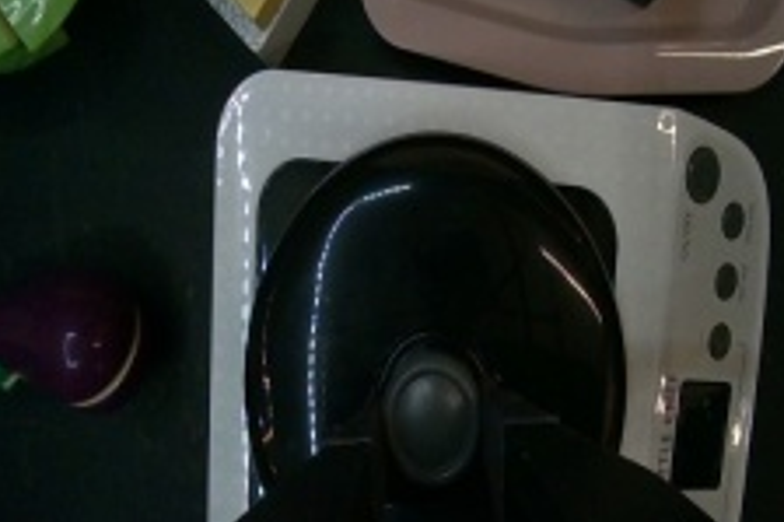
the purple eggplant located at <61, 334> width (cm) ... 4.5
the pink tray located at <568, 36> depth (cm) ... 19.0
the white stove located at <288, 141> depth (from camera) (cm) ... 17.0
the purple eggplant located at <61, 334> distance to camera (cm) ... 17.4
